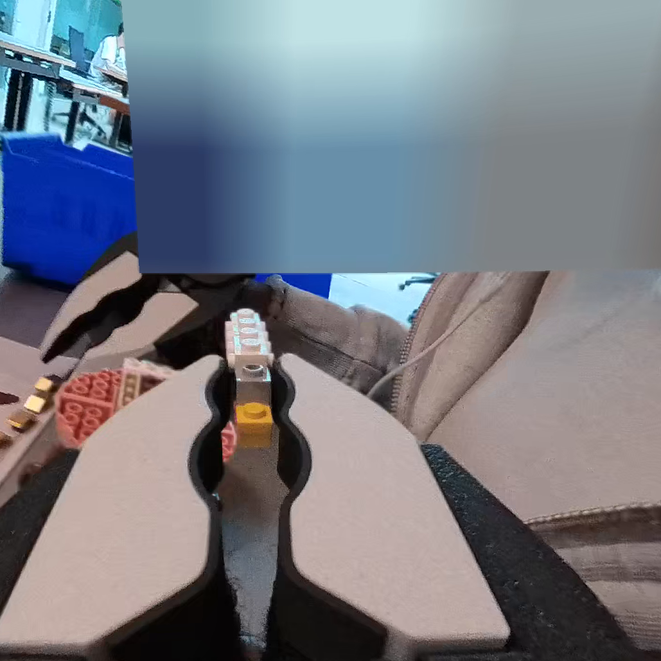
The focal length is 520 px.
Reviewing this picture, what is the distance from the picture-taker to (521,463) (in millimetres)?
214

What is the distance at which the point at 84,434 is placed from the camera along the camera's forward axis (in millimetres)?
189

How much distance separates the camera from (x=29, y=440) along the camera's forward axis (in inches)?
9.58

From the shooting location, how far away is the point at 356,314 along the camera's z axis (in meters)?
0.414

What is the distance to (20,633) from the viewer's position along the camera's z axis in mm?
55

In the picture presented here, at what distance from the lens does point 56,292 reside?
1.401ft

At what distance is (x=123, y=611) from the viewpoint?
59 mm

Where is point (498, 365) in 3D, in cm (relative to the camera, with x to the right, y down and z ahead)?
(8.1, 2.1, 27.3)

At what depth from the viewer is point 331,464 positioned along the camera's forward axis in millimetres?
90

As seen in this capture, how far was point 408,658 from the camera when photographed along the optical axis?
0.060 metres
